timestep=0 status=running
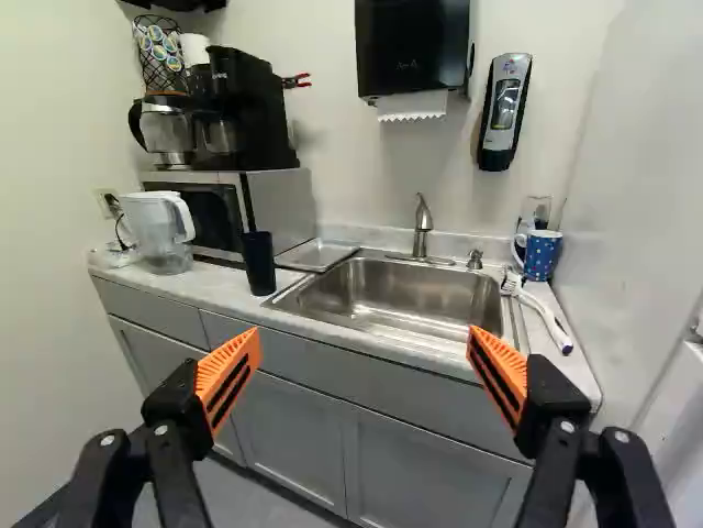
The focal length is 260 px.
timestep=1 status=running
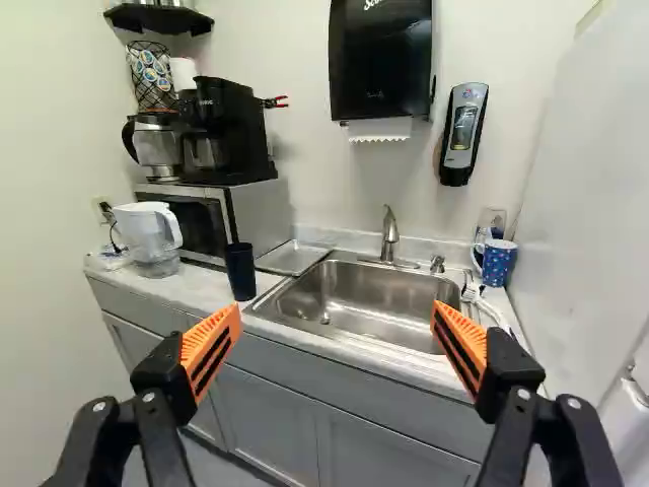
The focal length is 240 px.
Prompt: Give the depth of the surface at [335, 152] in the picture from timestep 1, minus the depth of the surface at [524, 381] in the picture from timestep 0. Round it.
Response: 0.86m.

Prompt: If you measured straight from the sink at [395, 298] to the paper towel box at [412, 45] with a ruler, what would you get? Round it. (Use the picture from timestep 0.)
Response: 0.72m.

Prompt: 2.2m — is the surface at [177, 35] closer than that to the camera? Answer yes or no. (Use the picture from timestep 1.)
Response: Yes.

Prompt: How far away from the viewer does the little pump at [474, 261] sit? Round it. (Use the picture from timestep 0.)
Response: 0.86m.

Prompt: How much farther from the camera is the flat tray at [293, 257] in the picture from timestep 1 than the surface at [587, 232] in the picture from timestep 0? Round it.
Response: 0.42m.

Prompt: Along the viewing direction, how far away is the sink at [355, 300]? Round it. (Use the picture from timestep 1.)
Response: 0.98m.

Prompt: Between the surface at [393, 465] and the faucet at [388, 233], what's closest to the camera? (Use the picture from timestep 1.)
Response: The surface at [393, 465].

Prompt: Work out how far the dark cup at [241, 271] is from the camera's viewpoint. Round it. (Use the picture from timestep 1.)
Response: 0.72m.

